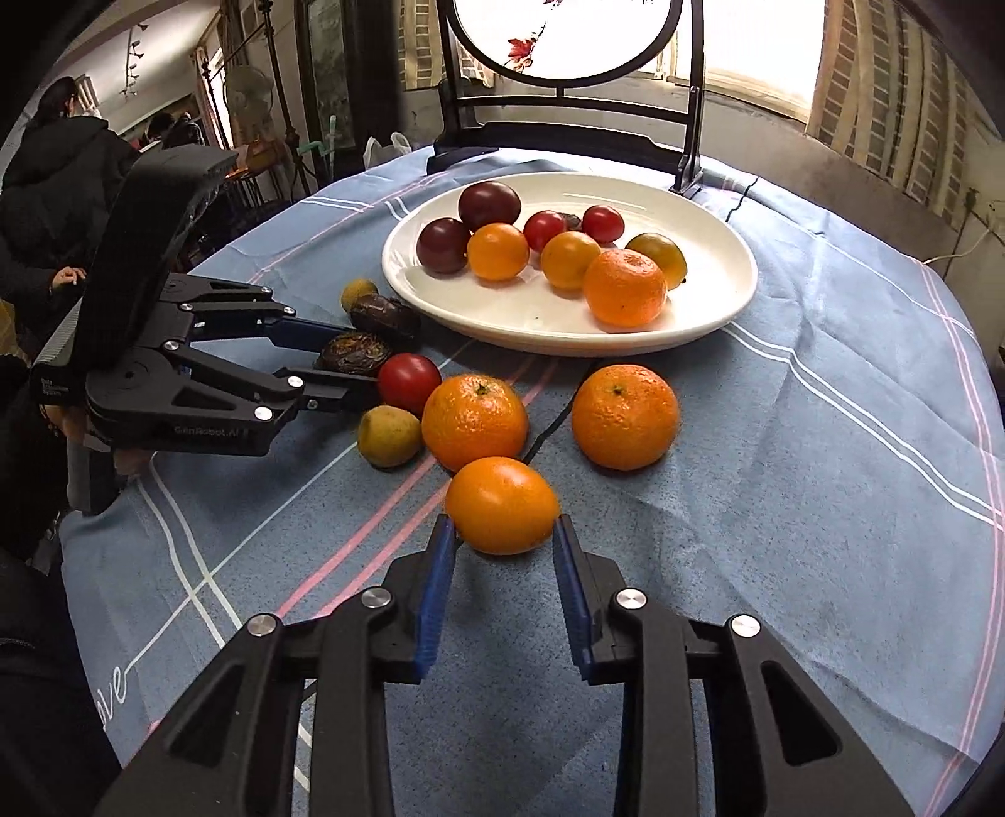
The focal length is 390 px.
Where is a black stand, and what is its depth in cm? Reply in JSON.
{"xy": [465, 137], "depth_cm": 45.7}
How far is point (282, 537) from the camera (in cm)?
14.5
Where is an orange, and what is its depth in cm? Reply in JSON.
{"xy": [626, 412], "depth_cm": 13.8}
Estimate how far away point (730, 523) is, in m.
0.137
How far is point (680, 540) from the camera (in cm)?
12.2
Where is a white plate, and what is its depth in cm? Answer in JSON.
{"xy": [521, 313], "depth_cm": 21.7}
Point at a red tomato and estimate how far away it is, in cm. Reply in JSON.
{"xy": [406, 381], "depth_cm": 16.8}
